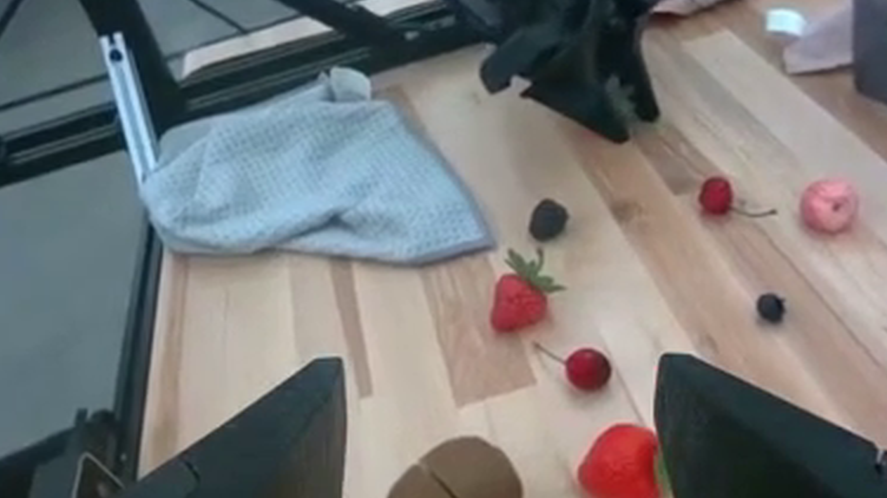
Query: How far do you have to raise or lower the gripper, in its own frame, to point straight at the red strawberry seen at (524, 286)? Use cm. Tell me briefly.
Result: It's 11.7 cm down in the gripper's frame.
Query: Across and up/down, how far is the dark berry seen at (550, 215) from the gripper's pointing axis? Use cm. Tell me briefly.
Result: Go 6.6 cm to the right and 9.5 cm down.
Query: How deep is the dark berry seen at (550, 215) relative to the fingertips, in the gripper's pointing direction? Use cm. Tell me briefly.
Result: I'd say 37.7 cm.
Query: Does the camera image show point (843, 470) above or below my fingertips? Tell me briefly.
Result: Point (843, 470) appears below the fingertips in the camera image.
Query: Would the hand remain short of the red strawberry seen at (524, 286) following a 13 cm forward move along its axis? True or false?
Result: True.
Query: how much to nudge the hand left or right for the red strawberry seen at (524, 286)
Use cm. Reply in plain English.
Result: Roughly 4.3 cm to the right for the red strawberry seen at (524, 286).
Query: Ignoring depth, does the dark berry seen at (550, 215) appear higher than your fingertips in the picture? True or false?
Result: True.
